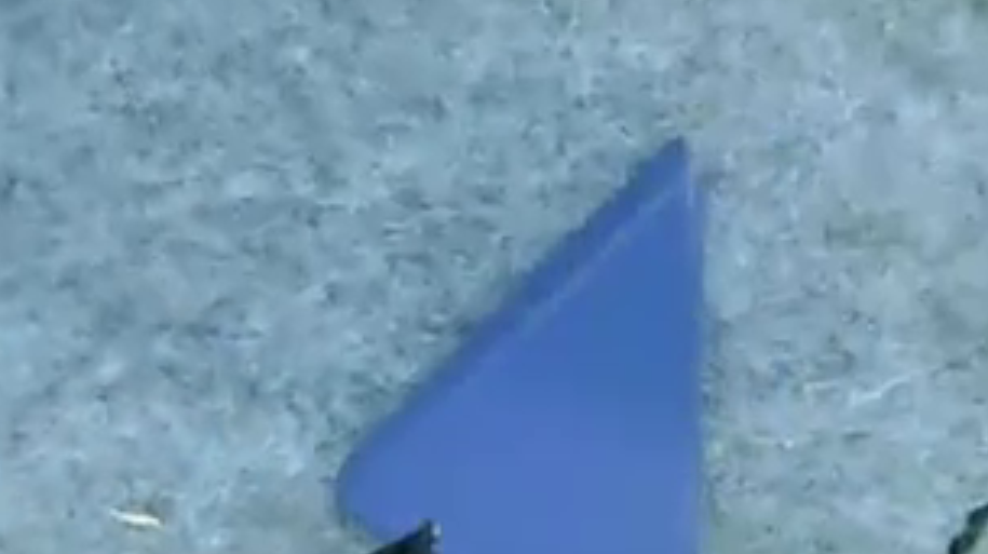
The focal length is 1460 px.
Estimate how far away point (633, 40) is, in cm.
12.5
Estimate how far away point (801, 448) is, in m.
0.14
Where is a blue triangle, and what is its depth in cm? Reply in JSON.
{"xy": [571, 445], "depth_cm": 13.8}
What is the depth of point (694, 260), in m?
0.13
